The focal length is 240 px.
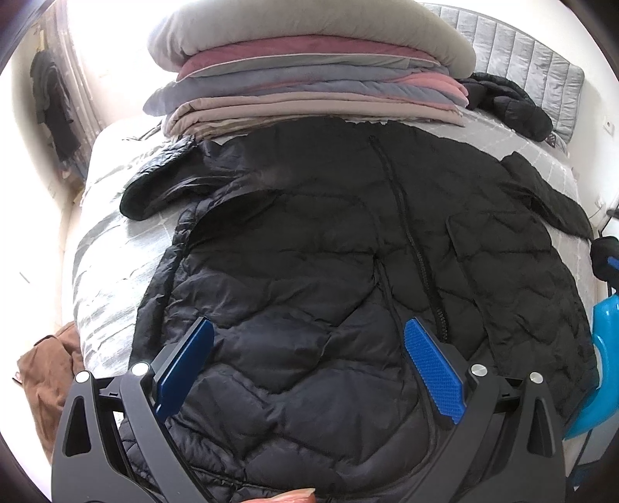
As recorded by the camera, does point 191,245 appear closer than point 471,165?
Yes

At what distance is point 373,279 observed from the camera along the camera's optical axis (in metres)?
0.220

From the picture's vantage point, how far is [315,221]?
25.3 cm

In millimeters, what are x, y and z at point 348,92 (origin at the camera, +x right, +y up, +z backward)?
(104, 410, -501)

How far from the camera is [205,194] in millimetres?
315

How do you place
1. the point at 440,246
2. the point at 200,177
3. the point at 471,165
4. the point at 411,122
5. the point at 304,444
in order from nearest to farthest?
the point at 304,444
the point at 440,246
the point at 200,177
the point at 471,165
the point at 411,122

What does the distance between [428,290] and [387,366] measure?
0.106 metres

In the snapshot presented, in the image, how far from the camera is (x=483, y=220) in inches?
10.62

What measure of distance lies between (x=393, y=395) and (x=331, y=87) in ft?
2.057

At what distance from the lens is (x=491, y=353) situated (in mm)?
156

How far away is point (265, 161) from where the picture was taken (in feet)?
1.175

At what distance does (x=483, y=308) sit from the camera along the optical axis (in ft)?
0.625

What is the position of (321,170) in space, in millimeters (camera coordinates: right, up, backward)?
(20, 120, -333)

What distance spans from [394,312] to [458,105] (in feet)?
2.351

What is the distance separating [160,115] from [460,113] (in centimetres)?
93.5

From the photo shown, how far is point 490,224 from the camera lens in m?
0.263

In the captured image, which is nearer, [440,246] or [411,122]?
[440,246]

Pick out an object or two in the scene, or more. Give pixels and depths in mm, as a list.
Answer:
- pillow (310,74): 465 mm
- large black quilted puffer jacket (341,248): 239 mm
- grey bed (112,240): 288 mm
